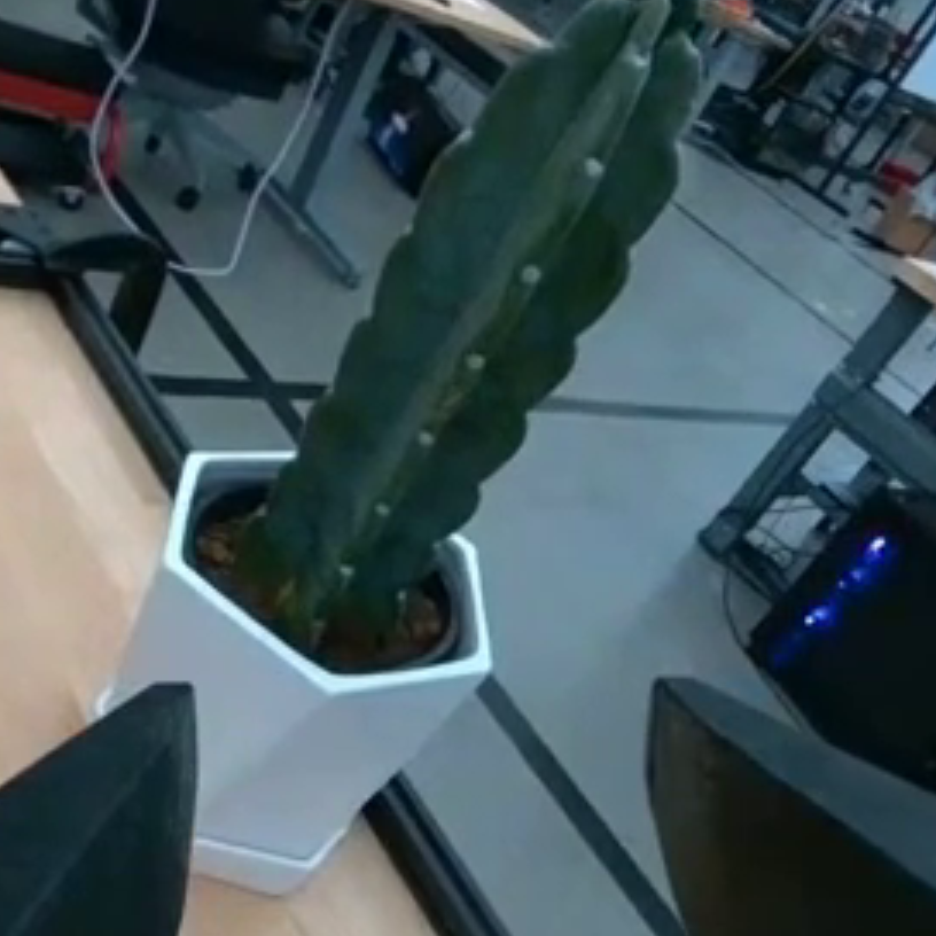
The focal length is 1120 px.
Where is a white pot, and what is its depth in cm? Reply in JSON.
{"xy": [311, 734], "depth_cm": 39.6}
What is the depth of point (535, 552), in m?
2.564
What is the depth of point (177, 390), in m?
2.504
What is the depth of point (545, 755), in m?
2.030
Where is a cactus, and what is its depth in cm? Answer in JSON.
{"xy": [548, 190], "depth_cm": 32.6}
